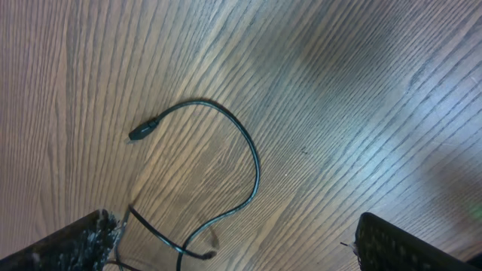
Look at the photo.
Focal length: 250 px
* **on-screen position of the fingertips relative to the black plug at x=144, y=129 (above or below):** below
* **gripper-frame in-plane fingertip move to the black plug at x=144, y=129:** 10.5 cm left, 3.5 cm down
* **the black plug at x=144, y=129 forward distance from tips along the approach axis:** 17.6 cm
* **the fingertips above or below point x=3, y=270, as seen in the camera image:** above
